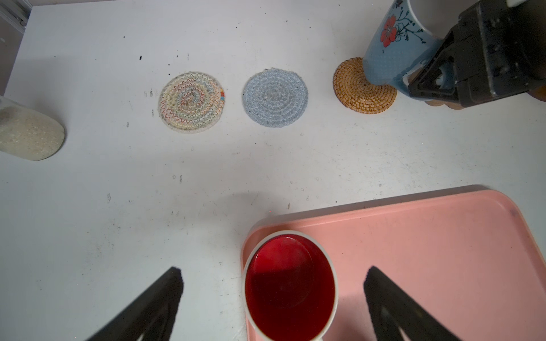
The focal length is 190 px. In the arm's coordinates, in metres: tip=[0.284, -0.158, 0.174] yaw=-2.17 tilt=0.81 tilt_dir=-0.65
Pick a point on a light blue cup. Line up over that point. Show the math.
Light blue cup: pixel (406, 40)
Spot straight below the gripper: (265, 253)
Offset right in the image: about 0.153 m
Offset up in the image: about 0.211 m
Image right, in the arm's axes = (cos(yaw), sin(yaw)) = (cos(-2.17), sin(-2.17)) = (-0.564, -0.826)
Image up, in the arm's axes = (-sin(yaw), cos(yaw)) = (0.826, -0.564)
Move = offset right * image right + offset up * image up = 0.153 * (-0.564, -0.826) + 0.211 * (0.826, -0.564) = (0.088, -0.245) m
Goal = tip + move = (0.284, -0.158) + (0.088, -0.245) = (0.372, -0.403) m
Distance to move = sqrt(0.088^2 + (-0.245)^2) = 0.260 m
Lined up before moving (within 0.02 m)? 0.260 >= 0.02, so no
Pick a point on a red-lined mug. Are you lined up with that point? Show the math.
Red-lined mug: pixel (291, 294)
Spot straight below the gripper: (265, 253)
Offset right in the image: about 0.030 m
Offset up in the image: about -0.042 m
Image right, in the arm's axes = (cos(yaw), sin(yaw)) = (cos(-2.17), sin(-2.17)) = (-0.564, -0.826)
Image up, in the arm's axes = (-sin(yaw), cos(yaw)) = (0.826, -0.564)
Move = offset right * image right + offset up * image up = 0.030 * (-0.564, -0.826) + (-0.042) * (0.826, -0.564) = (-0.052, -0.001) m
Goal = tip + move = (0.284, -0.158) + (-0.052, -0.001) = (0.232, -0.159) m
Distance to move = sqrt((-0.052)^2 + (-0.001)^2) = 0.052 m
Lined up (within 0.02 m)? 0.052 >= 0.02, so no
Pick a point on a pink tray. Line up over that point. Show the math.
Pink tray: pixel (454, 247)
Spot straight below the gripper: (265, 253)
Offset right in the image: about 0.251 m
Offset up in the image: about 0.005 m
Image right, in the arm's axes = (cos(yaw), sin(yaw)) = (cos(-2.17), sin(-2.17)) = (-0.564, -0.826)
Image up, in the arm's axes = (-sin(yaw), cos(yaw)) = (0.826, -0.564)
Move = offset right * image right + offset up * image up = 0.251 * (-0.564, -0.826) + 0.005 * (0.826, -0.564) = (-0.137, -0.210) m
Goal = tip + move = (0.284, -0.158) + (-0.137, -0.210) = (0.147, -0.368) m
Distance to move = sqrt((-0.137)^2 + (-0.210)^2) = 0.251 m
Lined up before moving (within 0.02 m)? 0.251 >= 0.02, so no
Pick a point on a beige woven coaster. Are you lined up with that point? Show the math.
Beige woven coaster: pixel (364, 97)
Spot straight below the gripper: (265, 253)
Offset right in the image: about 0.162 m
Offset up in the image: about 0.223 m
Image right, in the arm's axes = (cos(yaw), sin(yaw)) = (cos(-2.17), sin(-2.17)) = (-0.564, -0.826)
Image up, in the arm's axes = (-sin(yaw), cos(yaw)) = (0.826, -0.564)
Move = offset right * image right + offset up * image up = 0.162 * (-0.564, -0.826) + 0.223 * (0.826, -0.564) = (0.093, -0.260) m
Goal = tip + move = (0.284, -0.158) + (0.093, -0.260) = (0.377, -0.418) m
Distance to move = sqrt(0.093^2 + (-0.260)^2) = 0.276 m
Lined up (within 0.02 m)? 0.276 >= 0.02, so no
